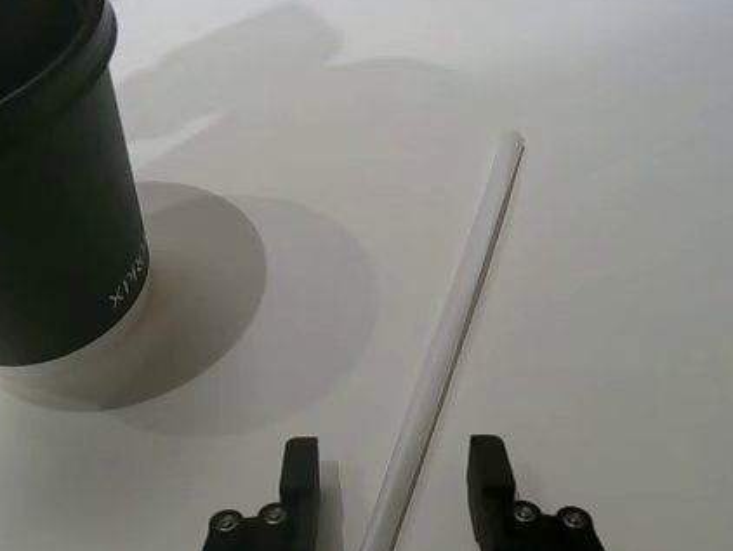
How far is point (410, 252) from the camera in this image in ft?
0.747

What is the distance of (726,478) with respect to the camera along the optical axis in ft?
0.582

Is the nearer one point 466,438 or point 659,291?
point 466,438

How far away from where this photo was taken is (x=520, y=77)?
0.288 metres

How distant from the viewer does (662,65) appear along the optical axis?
29.3 cm

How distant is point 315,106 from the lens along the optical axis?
27.8cm

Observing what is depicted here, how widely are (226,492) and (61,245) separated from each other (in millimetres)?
75

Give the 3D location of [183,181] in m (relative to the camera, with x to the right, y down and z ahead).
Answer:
(-0.067, -0.034, 0.251)

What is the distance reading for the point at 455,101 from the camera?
27.9 centimetres

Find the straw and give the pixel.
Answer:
[452,322]

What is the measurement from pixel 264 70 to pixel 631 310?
0.179 m

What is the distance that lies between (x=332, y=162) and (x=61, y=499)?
147 millimetres

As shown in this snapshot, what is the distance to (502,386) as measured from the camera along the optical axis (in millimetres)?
196

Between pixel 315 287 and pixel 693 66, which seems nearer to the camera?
pixel 315 287

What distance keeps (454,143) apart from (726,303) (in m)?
0.110

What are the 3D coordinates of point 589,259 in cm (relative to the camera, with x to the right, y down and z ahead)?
(7.3, -0.5, 22.6)

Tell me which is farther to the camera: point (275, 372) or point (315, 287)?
point (315, 287)

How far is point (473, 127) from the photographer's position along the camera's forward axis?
0.881 feet
